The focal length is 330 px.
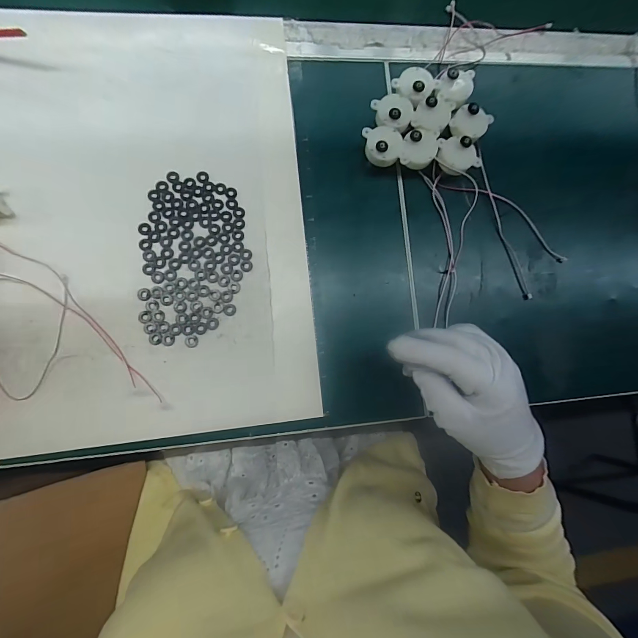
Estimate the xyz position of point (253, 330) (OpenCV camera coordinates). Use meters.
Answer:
(-0.057, 0.010, 0.285)

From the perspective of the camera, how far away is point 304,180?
0.30 meters

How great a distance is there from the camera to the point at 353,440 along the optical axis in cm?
39.9

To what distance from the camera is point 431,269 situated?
0.31 meters

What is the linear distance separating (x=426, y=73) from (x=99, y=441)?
422 millimetres

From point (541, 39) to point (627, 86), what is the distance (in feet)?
0.34

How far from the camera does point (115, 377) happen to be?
0.863 ft

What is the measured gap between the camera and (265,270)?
0.959 feet

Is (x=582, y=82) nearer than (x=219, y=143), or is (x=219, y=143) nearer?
(x=219, y=143)

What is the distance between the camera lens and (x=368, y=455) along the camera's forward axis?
382 millimetres

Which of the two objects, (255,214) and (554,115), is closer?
(255,214)

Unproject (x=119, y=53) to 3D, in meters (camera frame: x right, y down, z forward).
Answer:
(-0.178, -0.238, 0.294)

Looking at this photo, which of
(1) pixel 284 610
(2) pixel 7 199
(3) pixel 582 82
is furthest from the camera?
(3) pixel 582 82

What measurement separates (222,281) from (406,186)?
0.19 metres

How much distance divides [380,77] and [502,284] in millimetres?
237

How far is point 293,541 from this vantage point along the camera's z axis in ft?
0.77

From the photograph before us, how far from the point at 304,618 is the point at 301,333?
0.19 m

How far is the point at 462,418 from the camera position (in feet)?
0.78

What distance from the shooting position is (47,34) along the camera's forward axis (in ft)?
0.93

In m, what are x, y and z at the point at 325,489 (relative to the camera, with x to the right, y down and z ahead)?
(0.005, 0.150, 0.289)

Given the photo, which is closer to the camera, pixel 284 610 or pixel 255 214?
pixel 284 610

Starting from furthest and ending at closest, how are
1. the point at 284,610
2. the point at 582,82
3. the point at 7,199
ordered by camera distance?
the point at 582,82, the point at 7,199, the point at 284,610

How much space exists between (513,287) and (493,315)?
0.118 feet
